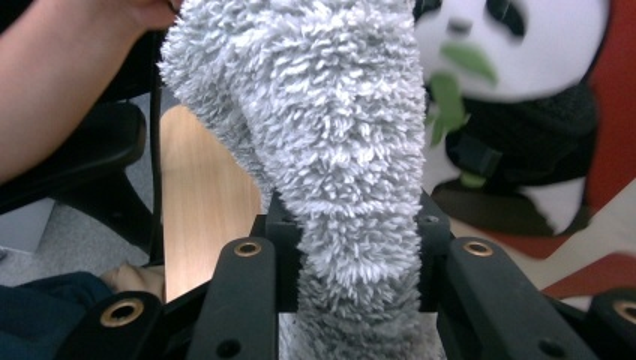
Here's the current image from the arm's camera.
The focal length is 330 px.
The depth of the spot at pixel (330,306) is eight centimetres.
Measured point to point, the spot at pixel (635,258) and the spot at pixel (330,306) are fourteen centimetres apart.
The spot at pixel (417,270) is at a depth of eight centimetres.
From the viewpoint, the spot at pixel (108,279) is farther than the spot at pixel (525,180) by approximately twenty-four centimetres.
